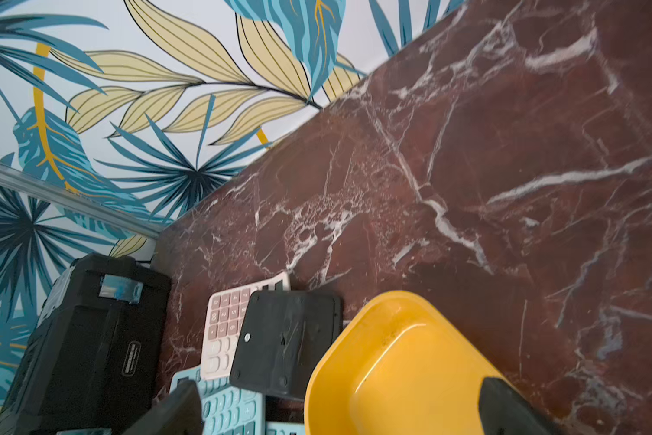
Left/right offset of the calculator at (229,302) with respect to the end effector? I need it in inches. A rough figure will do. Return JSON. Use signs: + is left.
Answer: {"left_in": 7}
